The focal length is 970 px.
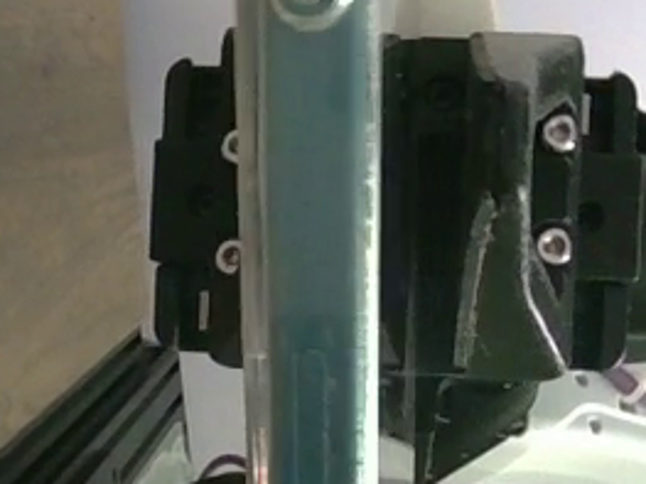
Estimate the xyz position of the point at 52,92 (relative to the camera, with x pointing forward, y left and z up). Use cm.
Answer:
(61.0, 17.0, 9.3)

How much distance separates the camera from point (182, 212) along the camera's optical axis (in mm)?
213

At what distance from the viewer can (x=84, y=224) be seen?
65.0 centimetres

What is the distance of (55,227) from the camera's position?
59.9 cm

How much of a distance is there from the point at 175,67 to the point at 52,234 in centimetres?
40.5

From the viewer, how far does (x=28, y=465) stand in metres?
0.531

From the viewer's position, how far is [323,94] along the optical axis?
0.074m

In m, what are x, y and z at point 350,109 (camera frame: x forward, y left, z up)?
(0.074, -0.002, 0.010)

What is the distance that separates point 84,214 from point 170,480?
0.270m

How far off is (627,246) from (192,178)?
10.0cm

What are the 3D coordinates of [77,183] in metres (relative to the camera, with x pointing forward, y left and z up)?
(0.644, 0.164, 0.039)

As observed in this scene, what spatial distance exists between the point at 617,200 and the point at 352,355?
15.9 centimetres

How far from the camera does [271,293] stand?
0.252ft

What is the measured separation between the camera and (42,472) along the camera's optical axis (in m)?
0.553

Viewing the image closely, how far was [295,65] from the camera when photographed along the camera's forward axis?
0.073 metres

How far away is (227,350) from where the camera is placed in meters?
0.195

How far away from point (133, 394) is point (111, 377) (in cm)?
4.4
